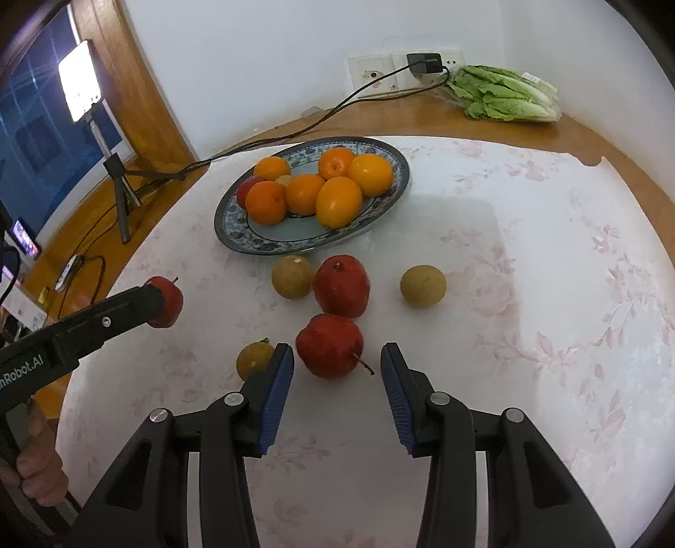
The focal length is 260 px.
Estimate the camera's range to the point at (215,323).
Close to 0.166 meters.
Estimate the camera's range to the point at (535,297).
Close to 0.123 meters.
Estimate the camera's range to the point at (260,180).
Close to 0.211 meters.
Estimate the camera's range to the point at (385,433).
Close to 0.106 meters.
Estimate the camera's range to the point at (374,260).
Close to 0.168 meters.
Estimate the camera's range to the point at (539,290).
Close to 0.124 meters.
